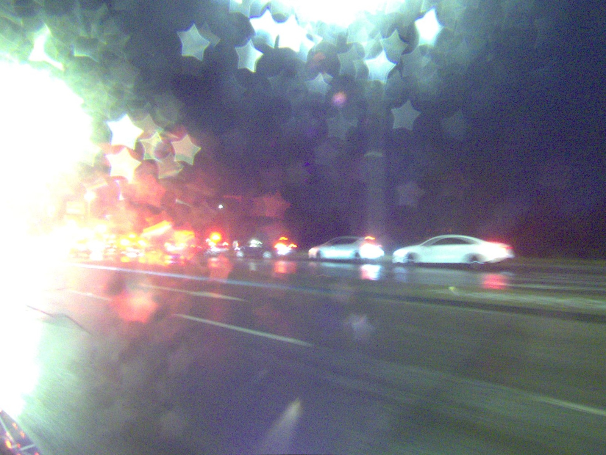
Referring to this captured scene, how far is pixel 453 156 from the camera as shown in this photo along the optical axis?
3134 centimetres

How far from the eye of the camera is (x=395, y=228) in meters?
33.9

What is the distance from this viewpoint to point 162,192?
43464 millimetres

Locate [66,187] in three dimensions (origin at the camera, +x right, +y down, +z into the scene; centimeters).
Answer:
(-3507, -584, 5546)

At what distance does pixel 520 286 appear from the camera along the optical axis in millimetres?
9684

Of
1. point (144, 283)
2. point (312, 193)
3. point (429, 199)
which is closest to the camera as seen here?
point (144, 283)

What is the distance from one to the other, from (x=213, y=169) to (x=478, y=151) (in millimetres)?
23901

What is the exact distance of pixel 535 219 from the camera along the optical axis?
5327cm

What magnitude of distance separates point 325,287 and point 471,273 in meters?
9.07

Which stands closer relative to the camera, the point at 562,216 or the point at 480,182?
the point at 480,182

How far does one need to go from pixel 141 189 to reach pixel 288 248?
93.6ft

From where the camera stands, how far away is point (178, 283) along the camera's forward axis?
12.1 m

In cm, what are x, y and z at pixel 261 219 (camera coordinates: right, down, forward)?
(-604, -110, 5489)

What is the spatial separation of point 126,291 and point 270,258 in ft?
45.4

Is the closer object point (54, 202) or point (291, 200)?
point (291, 200)

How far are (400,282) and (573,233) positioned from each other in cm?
5331

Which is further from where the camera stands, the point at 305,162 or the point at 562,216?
the point at 562,216

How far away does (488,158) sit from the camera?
30.9m

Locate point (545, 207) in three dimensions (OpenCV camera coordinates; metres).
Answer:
(34.60, -2.71, 54.50)

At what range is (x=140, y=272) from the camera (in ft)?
50.0

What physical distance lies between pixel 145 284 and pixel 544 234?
41531 millimetres

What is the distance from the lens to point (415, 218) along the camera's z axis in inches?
1295

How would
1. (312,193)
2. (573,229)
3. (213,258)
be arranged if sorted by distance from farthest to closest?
(573,229) > (312,193) > (213,258)
